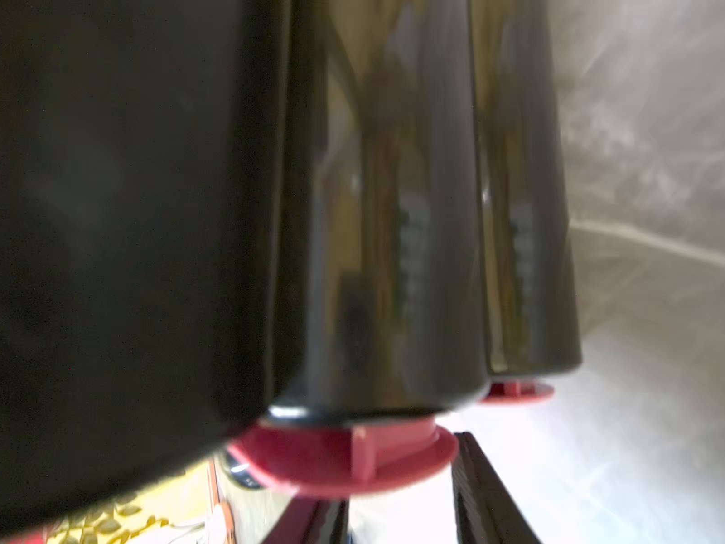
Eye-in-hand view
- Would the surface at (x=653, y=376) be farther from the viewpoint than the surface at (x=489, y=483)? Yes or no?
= yes
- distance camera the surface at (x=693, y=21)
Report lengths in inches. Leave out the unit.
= 3.8
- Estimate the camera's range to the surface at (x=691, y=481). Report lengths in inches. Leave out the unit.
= 3.4
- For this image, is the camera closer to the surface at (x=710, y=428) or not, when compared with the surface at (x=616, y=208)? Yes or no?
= yes
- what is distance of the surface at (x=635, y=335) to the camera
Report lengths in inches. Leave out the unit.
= 4.0
